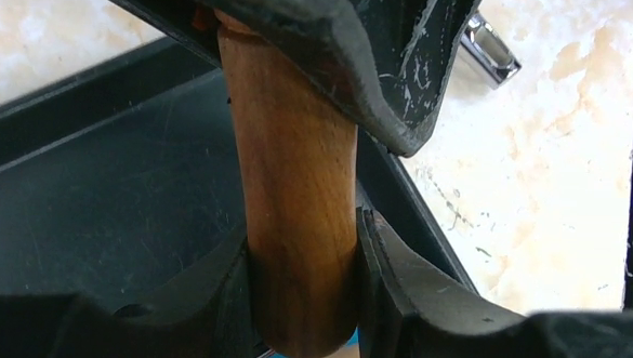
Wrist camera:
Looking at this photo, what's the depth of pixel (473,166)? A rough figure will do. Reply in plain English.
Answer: Depth: 24 centimeters.
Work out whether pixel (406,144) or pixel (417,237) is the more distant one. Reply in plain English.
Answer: Pixel (417,237) is further away.
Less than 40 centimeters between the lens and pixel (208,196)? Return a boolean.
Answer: true
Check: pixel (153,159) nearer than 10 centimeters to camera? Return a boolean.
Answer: false
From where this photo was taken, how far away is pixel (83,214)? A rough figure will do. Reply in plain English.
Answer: Its depth is about 21 centimeters.
